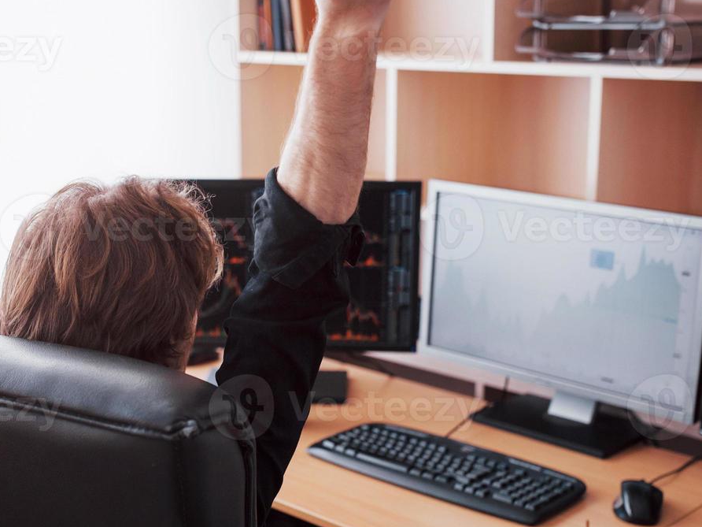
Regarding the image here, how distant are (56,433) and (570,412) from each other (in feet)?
4.90

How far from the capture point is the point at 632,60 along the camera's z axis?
1942 mm

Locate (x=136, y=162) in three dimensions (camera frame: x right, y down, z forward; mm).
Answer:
(-540, -254, 2475)

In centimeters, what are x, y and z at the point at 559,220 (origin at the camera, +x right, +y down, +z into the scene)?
(40, -8, 194)

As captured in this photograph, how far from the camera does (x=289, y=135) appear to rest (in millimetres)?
972

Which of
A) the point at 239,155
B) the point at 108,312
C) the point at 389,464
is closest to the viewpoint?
the point at 108,312

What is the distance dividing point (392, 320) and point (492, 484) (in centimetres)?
51

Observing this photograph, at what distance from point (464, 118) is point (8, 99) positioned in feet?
3.54

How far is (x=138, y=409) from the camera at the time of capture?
2.40ft

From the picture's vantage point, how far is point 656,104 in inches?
82.7

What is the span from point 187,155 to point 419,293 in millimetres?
719

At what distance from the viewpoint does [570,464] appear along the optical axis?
1.90 meters

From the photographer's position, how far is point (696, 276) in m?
1.78

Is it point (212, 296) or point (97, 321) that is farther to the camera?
point (212, 296)

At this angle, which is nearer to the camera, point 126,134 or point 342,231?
point 342,231

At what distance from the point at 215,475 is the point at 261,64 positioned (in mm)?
1972

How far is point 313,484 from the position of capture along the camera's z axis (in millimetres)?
1796

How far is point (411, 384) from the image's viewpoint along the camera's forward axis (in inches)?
90.9

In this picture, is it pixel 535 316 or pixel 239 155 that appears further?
pixel 239 155

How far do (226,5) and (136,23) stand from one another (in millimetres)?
289

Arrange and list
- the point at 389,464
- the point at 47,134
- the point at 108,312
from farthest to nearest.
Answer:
the point at 47,134 > the point at 389,464 > the point at 108,312

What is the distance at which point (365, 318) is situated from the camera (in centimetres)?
216

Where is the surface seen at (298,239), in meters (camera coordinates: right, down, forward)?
(-0.05, -0.02, 0.95)
